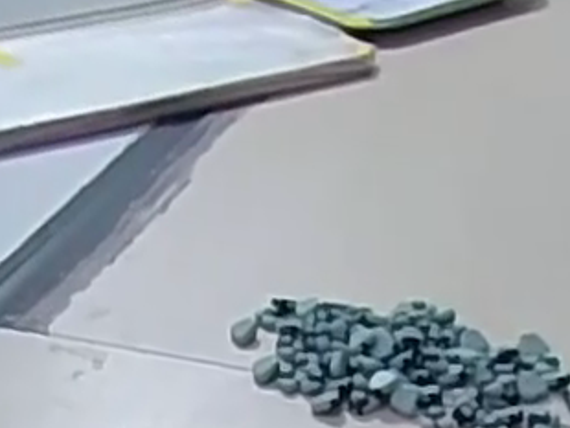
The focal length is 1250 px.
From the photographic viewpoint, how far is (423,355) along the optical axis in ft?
1.707

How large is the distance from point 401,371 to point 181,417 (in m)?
0.092

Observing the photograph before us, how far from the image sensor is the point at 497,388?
50.6 centimetres

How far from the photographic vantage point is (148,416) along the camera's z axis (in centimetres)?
49.3

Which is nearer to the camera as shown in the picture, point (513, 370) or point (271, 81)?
point (513, 370)

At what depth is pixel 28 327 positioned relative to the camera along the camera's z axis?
0.567 meters

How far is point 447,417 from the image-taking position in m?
0.493

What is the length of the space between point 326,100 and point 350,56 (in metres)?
0.049

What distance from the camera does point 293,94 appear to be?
2.693 feet

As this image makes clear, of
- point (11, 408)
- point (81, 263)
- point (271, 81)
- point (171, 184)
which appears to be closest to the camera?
point (11, 408)

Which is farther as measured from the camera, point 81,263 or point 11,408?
point 81,263

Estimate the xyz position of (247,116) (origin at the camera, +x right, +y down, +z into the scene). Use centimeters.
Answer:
(-2.4, -6.2, 80.3)

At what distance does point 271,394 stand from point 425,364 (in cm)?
6.4

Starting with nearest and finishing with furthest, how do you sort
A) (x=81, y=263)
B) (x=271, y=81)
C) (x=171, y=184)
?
(x=81, y=263), (x=171, y=184), (x=271, y=81)

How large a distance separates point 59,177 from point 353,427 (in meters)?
0.319

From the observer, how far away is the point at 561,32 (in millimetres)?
1014

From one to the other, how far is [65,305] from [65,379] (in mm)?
62

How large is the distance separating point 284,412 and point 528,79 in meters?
0.565

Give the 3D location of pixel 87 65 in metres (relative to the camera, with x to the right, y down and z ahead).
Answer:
(-0.143, -0.108, 0.898)

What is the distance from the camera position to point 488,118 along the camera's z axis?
3.260 ft

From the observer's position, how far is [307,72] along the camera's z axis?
84.0 cm

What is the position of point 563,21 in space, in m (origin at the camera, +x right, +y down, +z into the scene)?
(0.219, -0.152, 1.015)
